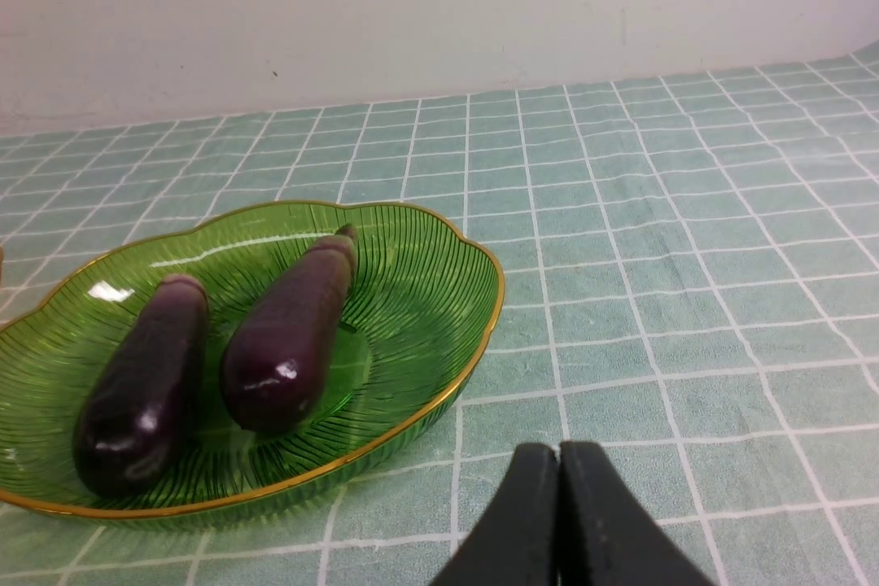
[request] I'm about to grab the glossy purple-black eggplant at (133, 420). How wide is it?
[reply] approx. 4.5 centimeters
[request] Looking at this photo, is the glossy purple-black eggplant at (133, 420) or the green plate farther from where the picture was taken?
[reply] the green plate
